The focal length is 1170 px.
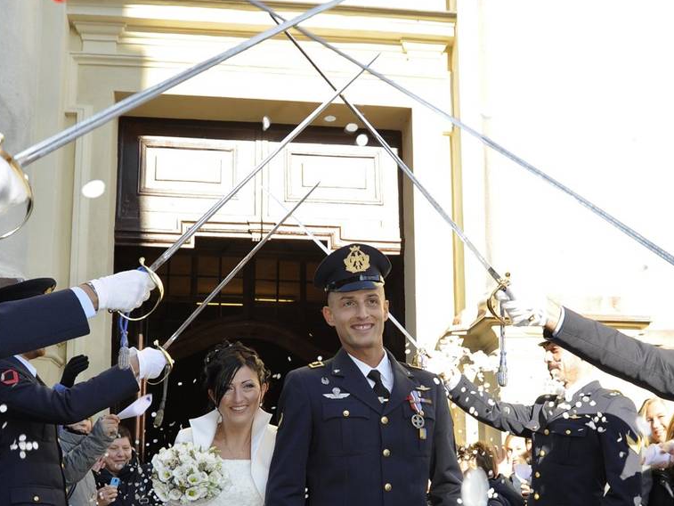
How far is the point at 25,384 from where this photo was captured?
4.31 m

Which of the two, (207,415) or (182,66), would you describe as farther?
(182,66)

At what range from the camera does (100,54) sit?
770 centimetres

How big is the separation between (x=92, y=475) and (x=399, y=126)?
3482 millimetres

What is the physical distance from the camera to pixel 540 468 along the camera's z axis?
17.2 ft

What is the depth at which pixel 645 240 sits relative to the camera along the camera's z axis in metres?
3.96

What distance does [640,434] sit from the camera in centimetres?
535

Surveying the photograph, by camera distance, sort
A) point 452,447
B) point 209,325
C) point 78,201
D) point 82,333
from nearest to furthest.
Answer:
point 82,333 < point 452,447 < point 78,201 < point 209,325

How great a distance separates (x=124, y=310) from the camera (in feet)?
11.9

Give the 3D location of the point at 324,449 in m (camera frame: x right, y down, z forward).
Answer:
(-0.04, 0.66, 3.94)

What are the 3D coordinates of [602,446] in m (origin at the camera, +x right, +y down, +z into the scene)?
(1.17, 0.85, 5.16)

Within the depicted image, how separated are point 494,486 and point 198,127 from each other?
3359 mm

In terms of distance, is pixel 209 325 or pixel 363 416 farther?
pixel 209 325

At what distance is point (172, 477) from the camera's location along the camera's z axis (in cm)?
434

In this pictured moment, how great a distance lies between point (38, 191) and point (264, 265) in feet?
12.3

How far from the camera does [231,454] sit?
4.66 m

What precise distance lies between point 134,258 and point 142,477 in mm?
2257

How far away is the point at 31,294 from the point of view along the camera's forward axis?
4.60 m

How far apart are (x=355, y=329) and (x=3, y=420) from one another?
140 centimetres

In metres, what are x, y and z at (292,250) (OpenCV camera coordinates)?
(-0.39, -0.02, 10.19)

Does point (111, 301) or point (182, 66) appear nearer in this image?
point (111, 301)

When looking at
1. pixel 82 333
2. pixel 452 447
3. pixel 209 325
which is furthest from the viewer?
pixel 209 325

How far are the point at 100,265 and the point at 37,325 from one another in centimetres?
421
